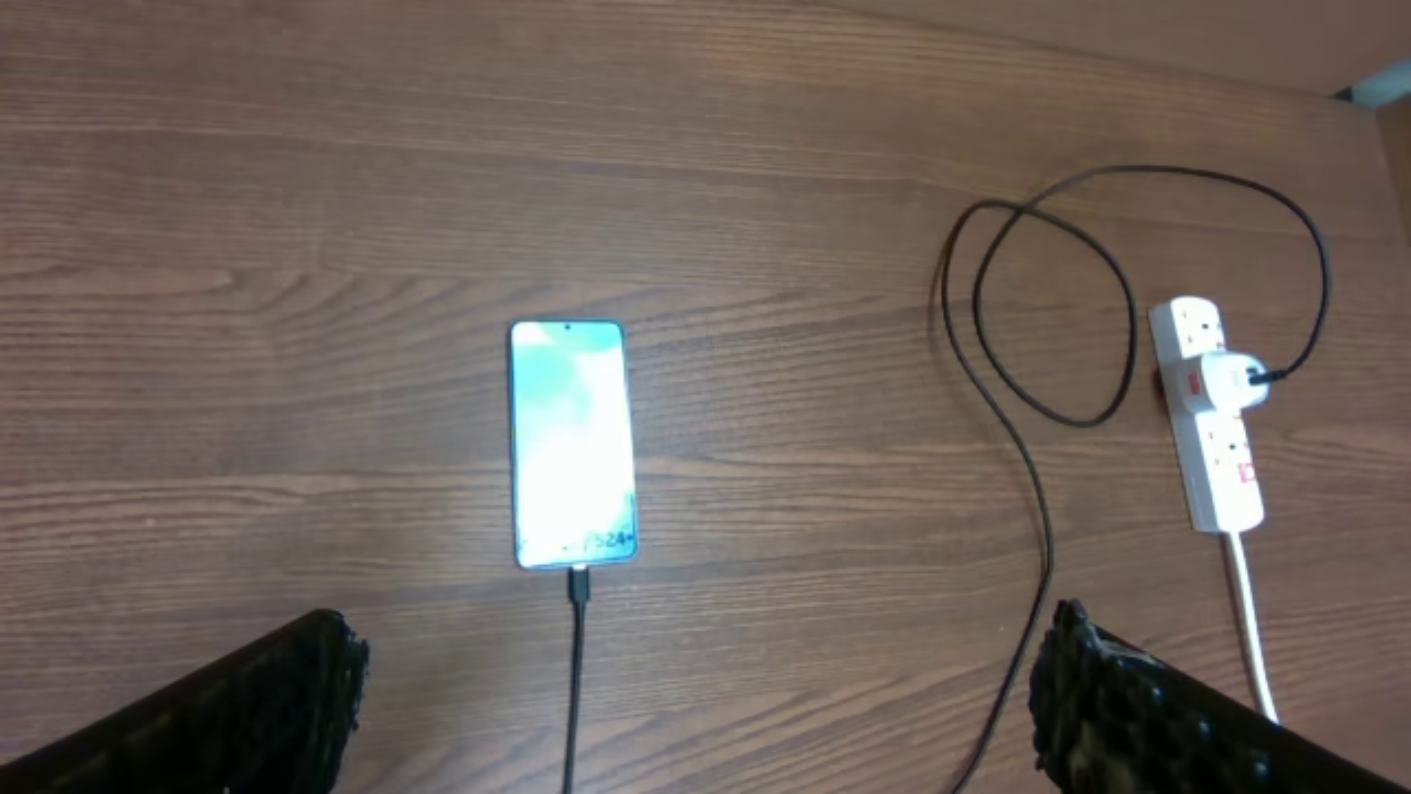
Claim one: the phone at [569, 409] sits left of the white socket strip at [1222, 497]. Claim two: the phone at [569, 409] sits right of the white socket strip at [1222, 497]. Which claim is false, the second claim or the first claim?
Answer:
The second claim
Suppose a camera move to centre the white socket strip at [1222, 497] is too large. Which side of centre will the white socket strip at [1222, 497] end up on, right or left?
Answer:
Left
